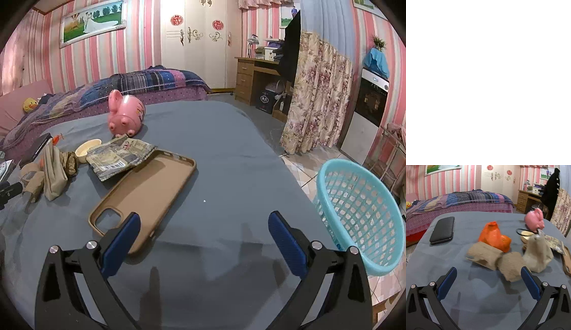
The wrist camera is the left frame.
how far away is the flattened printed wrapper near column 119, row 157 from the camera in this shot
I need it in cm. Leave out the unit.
20.6
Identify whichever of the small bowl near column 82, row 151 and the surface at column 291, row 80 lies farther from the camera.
surface at column 291, row 80
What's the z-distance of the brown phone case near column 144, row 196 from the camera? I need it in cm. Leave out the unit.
17.2
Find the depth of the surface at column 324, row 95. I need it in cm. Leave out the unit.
80.0
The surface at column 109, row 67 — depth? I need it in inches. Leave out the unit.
80.9
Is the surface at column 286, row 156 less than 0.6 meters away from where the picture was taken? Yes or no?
no
